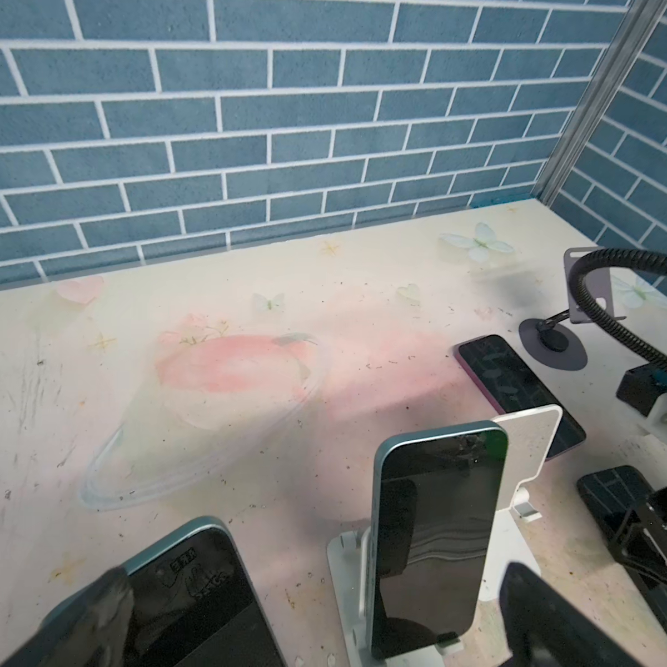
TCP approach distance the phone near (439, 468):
8.2 centimeters
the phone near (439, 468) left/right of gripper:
Right
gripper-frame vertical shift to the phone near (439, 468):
Down: 3.9 centimeters
